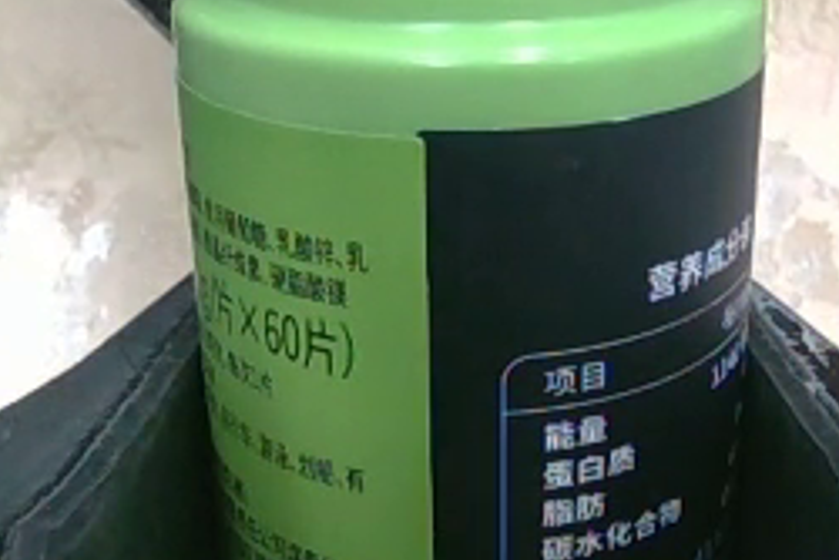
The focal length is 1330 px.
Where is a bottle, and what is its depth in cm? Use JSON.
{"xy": [471, 28], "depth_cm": 9.0}
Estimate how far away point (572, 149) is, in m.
0.09
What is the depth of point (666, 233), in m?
0.10
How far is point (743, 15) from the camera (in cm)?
10.0
